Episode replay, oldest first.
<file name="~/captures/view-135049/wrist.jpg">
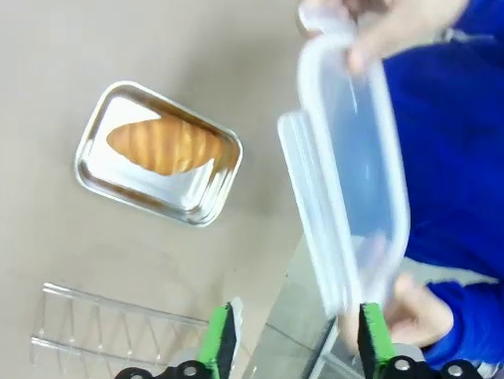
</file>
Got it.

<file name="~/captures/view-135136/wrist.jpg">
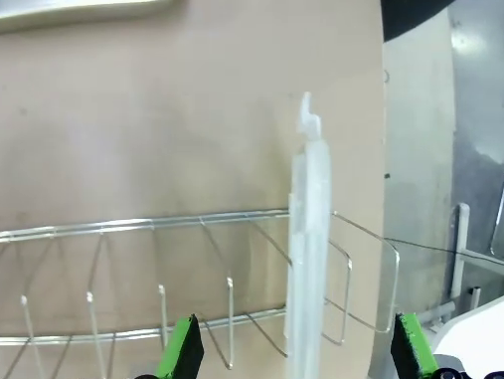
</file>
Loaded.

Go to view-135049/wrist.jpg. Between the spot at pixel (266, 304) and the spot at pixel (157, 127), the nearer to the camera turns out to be the spot at pixel (157, 127).
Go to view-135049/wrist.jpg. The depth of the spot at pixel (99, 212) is 17.0 inches.
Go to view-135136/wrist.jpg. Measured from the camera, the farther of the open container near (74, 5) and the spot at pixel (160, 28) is the spot at pixel (160, 28).
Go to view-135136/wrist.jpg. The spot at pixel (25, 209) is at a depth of 9.2 inches.
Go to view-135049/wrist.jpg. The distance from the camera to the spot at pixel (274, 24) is 19.4 inches.
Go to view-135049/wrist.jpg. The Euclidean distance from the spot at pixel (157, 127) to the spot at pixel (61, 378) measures 15.3 inches.
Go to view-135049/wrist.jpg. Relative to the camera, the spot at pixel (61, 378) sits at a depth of 17.0 inches.
